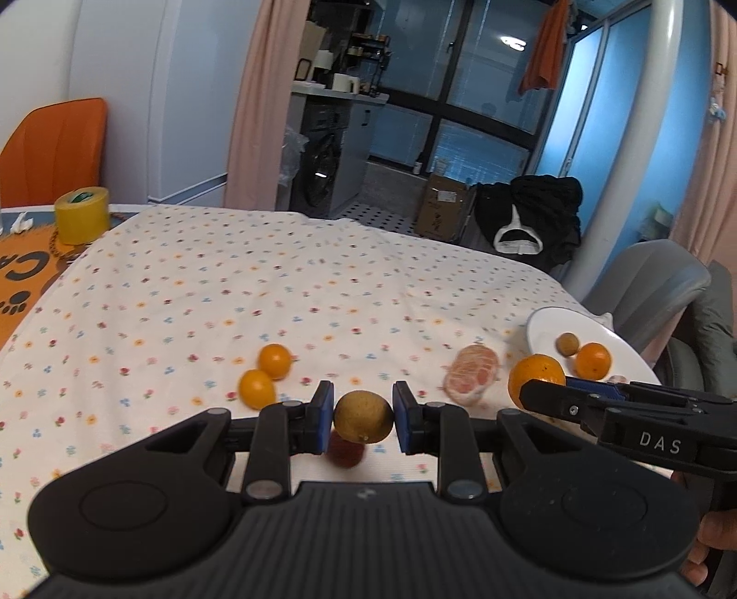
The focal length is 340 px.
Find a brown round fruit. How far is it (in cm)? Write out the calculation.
Pixel: (362, 417)
Edge pixels: (363, 390), (363, 443)
Size in the image = 443 − 390 = 53 px
True size ≈ 2.2 cm
Distance from the camera = focal length × true size / size in the image = 340 × 2.2 / 53 = 14.1 cm
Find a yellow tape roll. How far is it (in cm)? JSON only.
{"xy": [83, 217], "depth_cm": 29.8}
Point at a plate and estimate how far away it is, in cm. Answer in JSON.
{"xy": [546, 325], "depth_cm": 34.0}
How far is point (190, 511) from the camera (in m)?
0.048
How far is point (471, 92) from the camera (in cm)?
221.1
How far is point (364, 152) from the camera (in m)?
2.482
